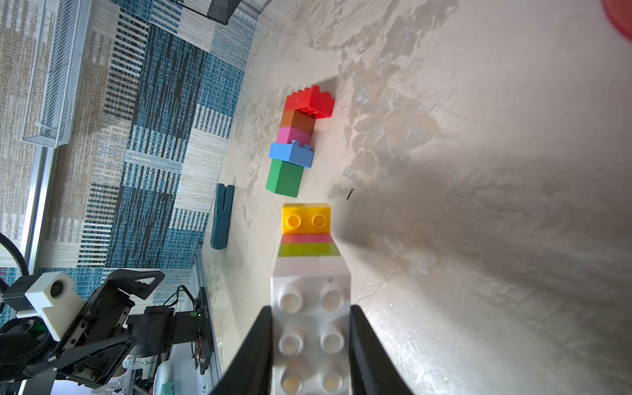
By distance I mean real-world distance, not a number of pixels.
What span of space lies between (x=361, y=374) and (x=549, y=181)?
116 mm

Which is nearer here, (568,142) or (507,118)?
(568,142)

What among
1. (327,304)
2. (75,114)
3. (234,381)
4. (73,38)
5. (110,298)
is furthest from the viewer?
(75,114)

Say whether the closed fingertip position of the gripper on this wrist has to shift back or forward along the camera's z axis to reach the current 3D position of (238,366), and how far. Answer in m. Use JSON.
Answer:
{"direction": "back", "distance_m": 0.030}

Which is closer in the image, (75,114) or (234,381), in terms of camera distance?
(234,381)

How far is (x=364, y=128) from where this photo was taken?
209mm

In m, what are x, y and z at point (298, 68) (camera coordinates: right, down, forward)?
(-0.023, -0.190, 0.356)

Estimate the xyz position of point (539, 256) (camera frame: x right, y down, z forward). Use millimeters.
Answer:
(103, 26, 101)

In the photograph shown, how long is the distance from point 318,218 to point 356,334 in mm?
72

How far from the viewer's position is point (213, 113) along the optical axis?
0.713 meters

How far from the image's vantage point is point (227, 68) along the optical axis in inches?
27.45

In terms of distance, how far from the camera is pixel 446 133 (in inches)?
5.70

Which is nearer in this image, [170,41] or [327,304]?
[327,304]

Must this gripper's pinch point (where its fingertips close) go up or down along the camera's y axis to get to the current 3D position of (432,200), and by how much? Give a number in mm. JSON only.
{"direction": "up", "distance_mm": 47}

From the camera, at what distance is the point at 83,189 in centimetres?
61.2

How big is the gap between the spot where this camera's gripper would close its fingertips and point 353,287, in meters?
0.100

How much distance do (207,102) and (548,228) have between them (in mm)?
792

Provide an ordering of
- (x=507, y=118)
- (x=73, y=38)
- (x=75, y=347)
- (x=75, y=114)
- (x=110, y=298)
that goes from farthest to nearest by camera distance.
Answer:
1. (x=75, y=114)
2. (x=73, y=38)
3. (x=110, y=298)
4. (x=75, y=347)
5. (x=507, y=118)

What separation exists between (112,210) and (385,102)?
0.813 meters

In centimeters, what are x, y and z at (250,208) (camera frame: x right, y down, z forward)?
(-11.9, 2.3, 42.3)

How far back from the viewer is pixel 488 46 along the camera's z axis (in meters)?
0.133

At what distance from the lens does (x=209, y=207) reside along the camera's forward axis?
0.791 meters

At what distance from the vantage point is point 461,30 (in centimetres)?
14.9

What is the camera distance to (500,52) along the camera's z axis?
0.127 metres

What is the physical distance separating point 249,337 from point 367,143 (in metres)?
0.170

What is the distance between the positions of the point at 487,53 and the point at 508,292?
0.127 metres

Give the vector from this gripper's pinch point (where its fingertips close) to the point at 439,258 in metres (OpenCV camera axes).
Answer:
(0.077, -0.015, 0.041)
